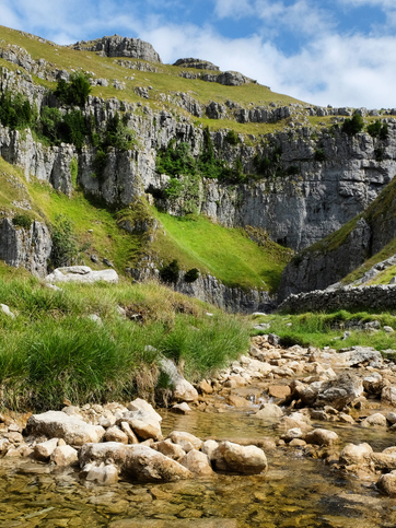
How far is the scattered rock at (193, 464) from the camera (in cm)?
464.1
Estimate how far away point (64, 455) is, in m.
4.727
